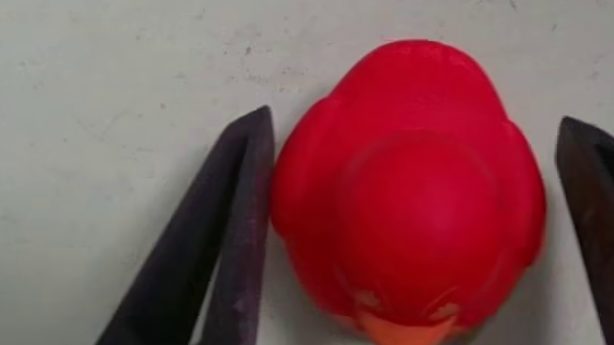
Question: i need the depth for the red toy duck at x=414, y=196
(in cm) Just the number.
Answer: 10.0

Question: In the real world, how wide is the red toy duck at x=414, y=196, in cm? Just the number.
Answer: 4.7

